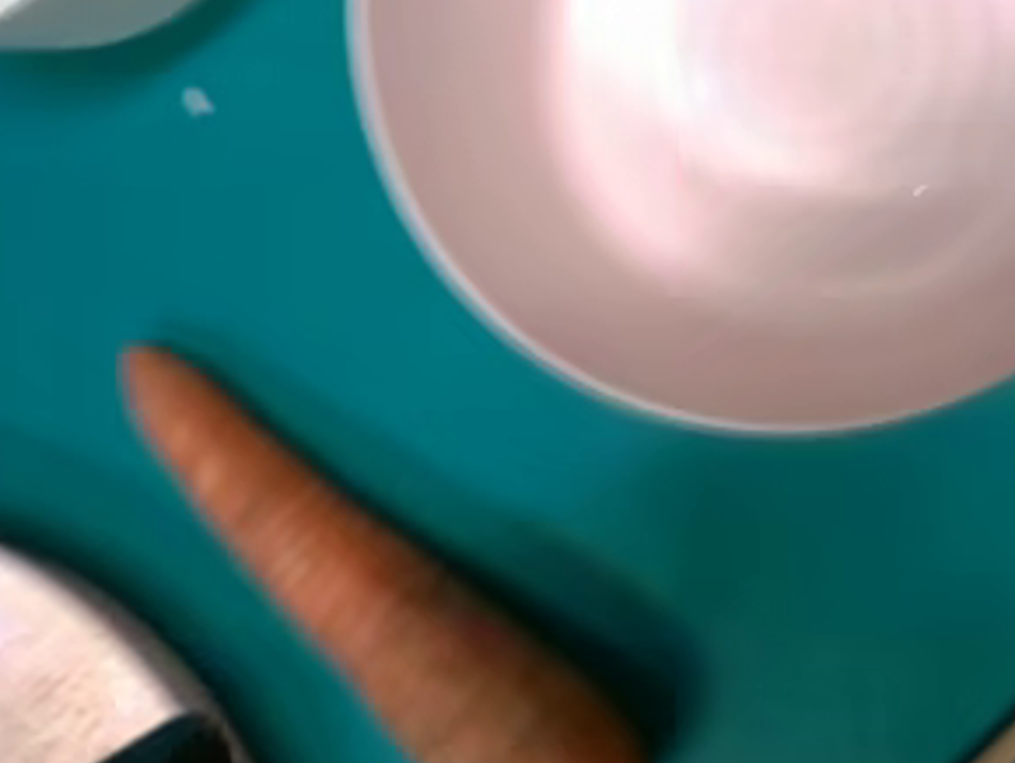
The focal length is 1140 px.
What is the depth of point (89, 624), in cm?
22.6
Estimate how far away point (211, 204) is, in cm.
22.4
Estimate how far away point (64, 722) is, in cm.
22.6
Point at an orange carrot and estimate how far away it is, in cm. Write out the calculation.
Position in the image: (509, 729)
Edge pixels: (325, 657), (424, 558)
Size in pixels = sqrt((424 - 325)**2 + (657 - 558)**2) = 140 px
True size ~ 2.4 cm
Depth = focal length * true size / size in pixels = 1140 * 2.4 / 140 = 19.5 cm
